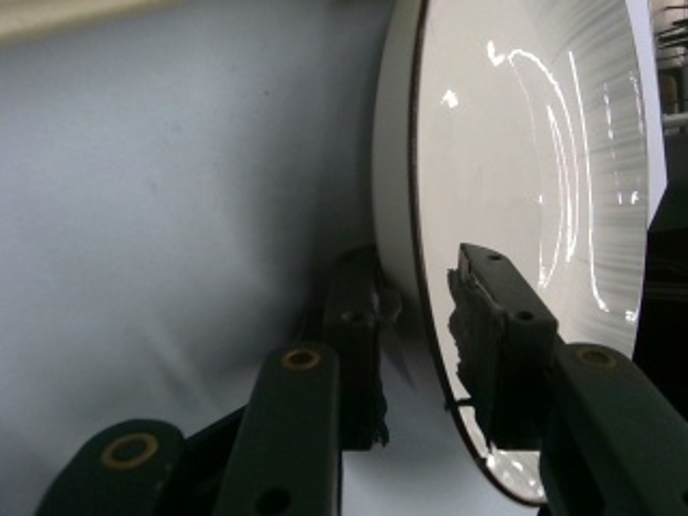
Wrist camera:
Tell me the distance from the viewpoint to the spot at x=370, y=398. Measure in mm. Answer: The depth of the spot at x=370, y=398 is 73 millimetres.
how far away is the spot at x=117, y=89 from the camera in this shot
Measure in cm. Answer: In camera coordinates, the spot at x=117, y=89 has a depth of 7.7 centimetres.
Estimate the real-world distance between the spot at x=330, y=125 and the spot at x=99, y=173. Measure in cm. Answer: Measured point to point, the spot at x=330, y=125 and the spot at x=99, y=173 are 5.2 centimetres apart.
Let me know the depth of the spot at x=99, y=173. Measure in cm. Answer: From the lens, the spot at x=99, y=173 is about 7.6 centimetres away.
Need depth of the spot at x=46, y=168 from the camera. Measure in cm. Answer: The camera sees the spot at x=46, y=168 at a depth of 7.1 centimetres.
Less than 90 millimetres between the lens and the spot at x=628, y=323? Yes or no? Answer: no
